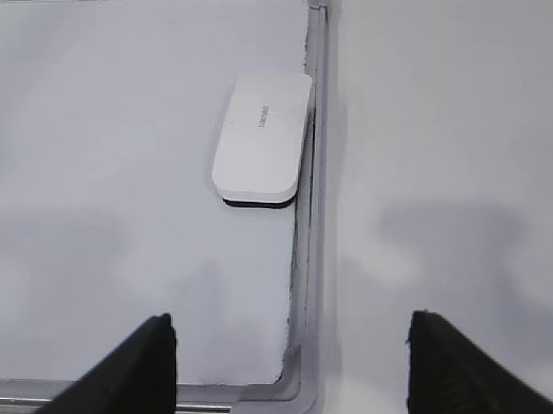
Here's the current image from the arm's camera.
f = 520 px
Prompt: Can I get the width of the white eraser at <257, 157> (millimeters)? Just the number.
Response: 63

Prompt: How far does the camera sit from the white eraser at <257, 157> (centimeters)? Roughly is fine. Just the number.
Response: 38

